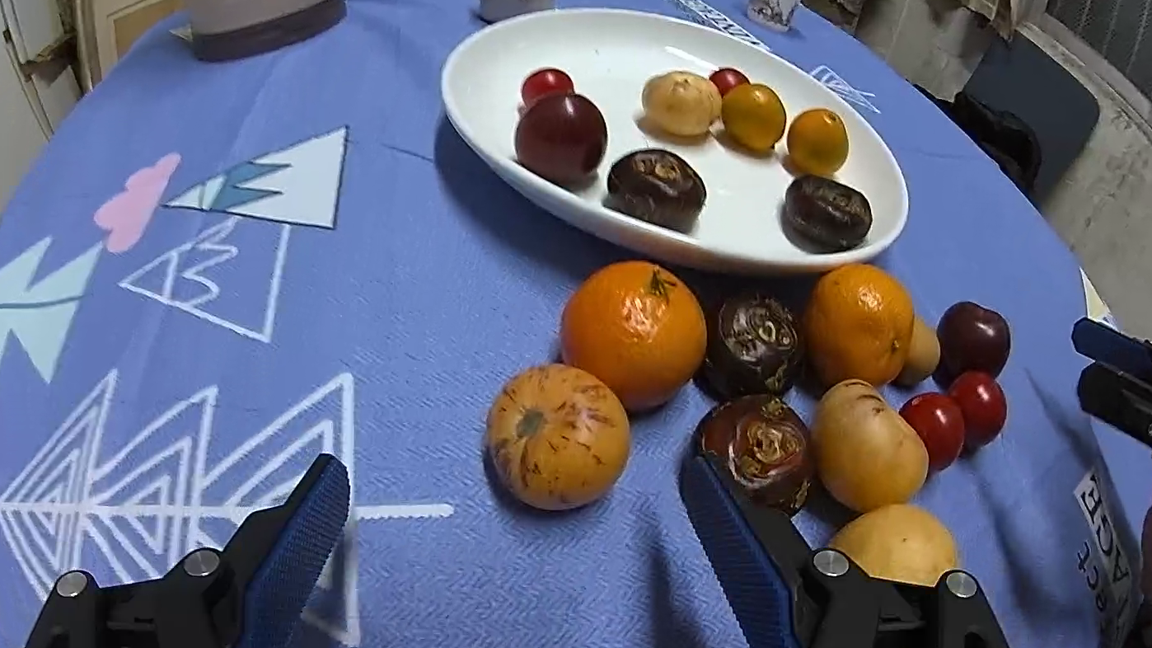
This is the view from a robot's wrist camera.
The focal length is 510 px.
Which of the dark plum at <560, 137> or the spotted orange fruit at <559, 436> would a ball rolled straight from the camera at constant speed take longer to hit, if aimed at each in turn? The dark plum
First claim: the spotted orange fruit at <559, 436> is not nearer the camera than the dark plum at <560, 137>. Second claim: the dark plum at <560, 137> is not nearer the camera than the spotted orange fruit at <559, 436>. Which is mistaken, the second claim or the first claim? The first claim
